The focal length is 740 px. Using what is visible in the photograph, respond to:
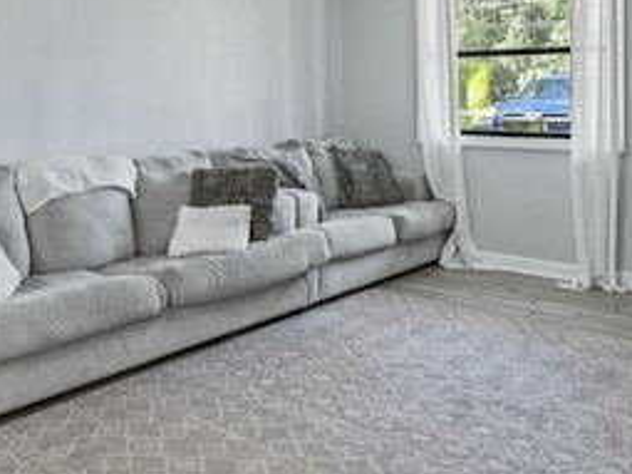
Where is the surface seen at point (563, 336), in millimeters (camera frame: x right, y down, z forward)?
(1257, 483, 4135)

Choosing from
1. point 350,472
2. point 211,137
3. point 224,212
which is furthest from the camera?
point 211,137

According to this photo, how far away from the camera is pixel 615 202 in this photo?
5.04m

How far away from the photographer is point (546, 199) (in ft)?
17.7

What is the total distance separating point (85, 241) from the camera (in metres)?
3.61

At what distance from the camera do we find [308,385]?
3.32m

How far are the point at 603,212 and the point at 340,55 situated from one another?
2.43 m

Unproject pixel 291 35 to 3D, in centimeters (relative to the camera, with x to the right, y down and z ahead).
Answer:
(-21, -161, 575)

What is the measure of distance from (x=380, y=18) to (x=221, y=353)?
3444 mm

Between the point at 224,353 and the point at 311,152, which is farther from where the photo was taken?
the point at 311,152

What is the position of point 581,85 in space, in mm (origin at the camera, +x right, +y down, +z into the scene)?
(1722, -1022, 5024)

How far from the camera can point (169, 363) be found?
351 cm

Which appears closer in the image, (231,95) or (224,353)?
(224,353)

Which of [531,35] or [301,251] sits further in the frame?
[531,35]

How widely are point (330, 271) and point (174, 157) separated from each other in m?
1.18

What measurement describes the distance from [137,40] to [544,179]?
2.97 meters

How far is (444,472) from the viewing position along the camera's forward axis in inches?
104

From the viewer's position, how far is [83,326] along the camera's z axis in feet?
9.62

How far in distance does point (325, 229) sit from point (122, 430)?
1.93 m

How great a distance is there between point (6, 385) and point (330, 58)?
422cm

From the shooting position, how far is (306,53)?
5.92 m

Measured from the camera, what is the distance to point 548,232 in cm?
542

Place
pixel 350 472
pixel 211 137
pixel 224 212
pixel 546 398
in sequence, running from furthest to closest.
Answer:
pixel 211 137 → pixel 224 212 → pixel 546 398 → pixel 350 472
